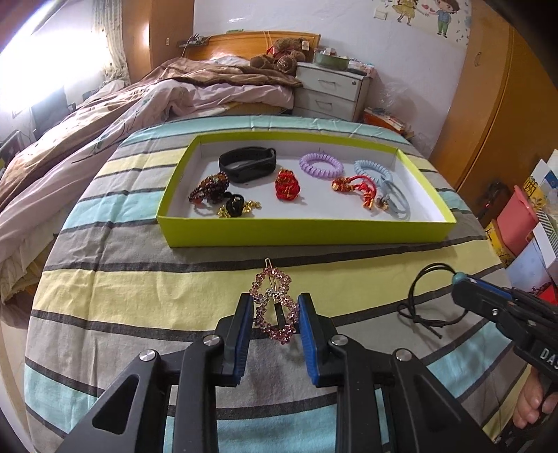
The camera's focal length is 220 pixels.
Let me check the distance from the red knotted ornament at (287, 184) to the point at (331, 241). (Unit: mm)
That's roughly 71 mm.
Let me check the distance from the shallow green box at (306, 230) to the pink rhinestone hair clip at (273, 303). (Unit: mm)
That's roughly 57 mm.
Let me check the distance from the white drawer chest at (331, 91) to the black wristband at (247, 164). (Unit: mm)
That's roughly 1138 mm.
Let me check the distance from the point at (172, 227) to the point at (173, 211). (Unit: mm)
That's roughly 31 mm.
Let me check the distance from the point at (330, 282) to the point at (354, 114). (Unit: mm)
That's roughly 1241 mm.
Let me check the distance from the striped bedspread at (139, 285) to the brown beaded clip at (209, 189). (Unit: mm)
That's roughly 99 mm.
